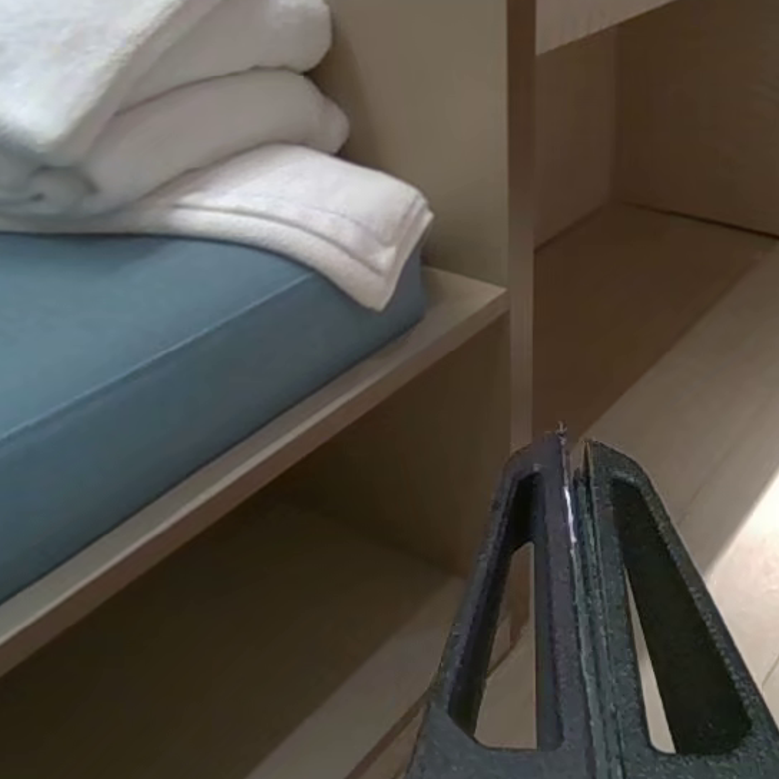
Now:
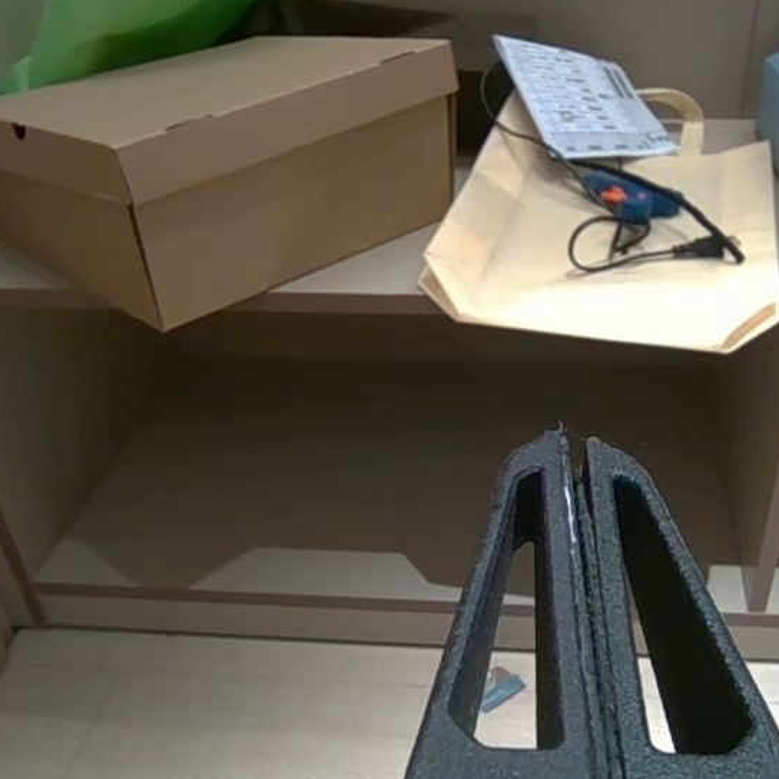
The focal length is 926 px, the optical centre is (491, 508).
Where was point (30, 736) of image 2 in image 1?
out of view
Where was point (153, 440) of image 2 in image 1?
out of view
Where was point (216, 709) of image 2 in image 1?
out of view
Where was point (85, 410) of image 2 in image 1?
out of view
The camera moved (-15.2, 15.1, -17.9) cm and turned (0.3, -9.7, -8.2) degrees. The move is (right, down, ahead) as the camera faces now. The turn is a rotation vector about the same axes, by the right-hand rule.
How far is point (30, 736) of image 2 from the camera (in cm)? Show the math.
Same point in image 1: out of view, so can't triangulate
Depth ~ 92.6 cm
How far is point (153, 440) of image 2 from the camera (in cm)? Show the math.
Same point in image 1: out of view, so can't triangulate
Depth ~ 119.7 cm
